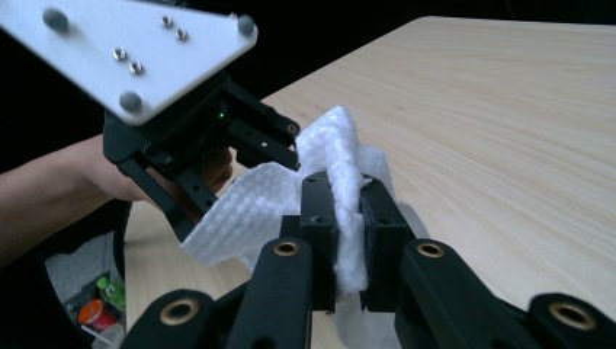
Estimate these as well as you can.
- nearest pick (the pale grey three-cornered plate at [131, 44], the surface at [320, 287]): The surface at [320, 287]
- nearest pick (the surface at [551, 48], the surface at [257, 117]): The surface at [257, 117]
- nearest pick (the surface at [208, 150], the surface at [272, 269]): The surface at [272, 269]
- the surface at [513, 149] z distance from camera: 27.0 cm
- camera range to the surface at [435, 183]: 26.7 cm
- the pale grey three-cornered plate at [131, 44] to the surface at [320, 287] straight line: 10.2 cm
